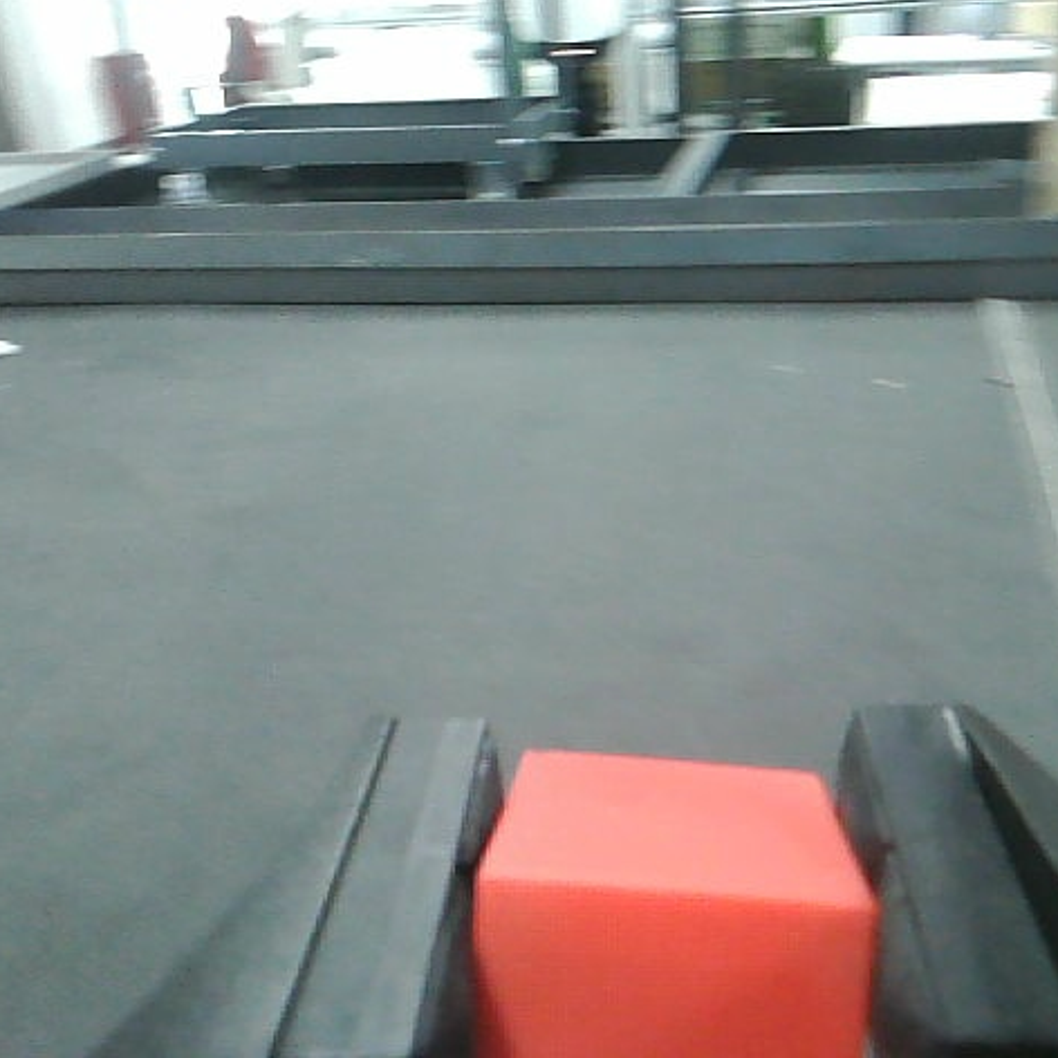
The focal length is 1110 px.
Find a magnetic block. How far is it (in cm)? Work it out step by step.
Pixel: (673, 902)
Edge pixels: (474, 904), (877, 904)
Size in pixels = 877 - 474 = 403 px
Real size ≈ 3.3 cm
Depth = focal length · real size / size in pixels = 1110 · 3.3 / 403 = 9.1 cm
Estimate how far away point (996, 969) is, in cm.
7.9
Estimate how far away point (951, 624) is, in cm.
61.2
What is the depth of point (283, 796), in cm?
53.1
